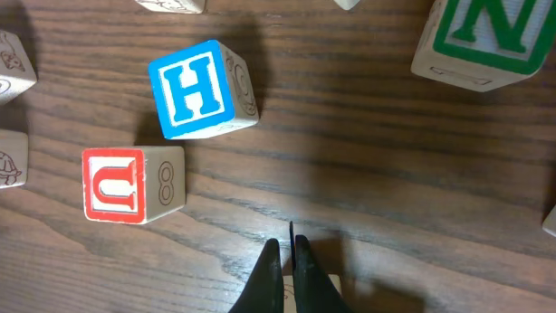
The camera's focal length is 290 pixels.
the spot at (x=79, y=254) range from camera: 0.162 m.
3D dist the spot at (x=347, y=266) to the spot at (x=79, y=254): 0.145 m.
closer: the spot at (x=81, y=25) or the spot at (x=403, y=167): The spot at (x=403, y=167).
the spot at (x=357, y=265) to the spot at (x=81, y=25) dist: 0.182 m.
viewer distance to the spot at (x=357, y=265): 0.127 m.
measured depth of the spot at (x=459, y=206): 0.116 m.
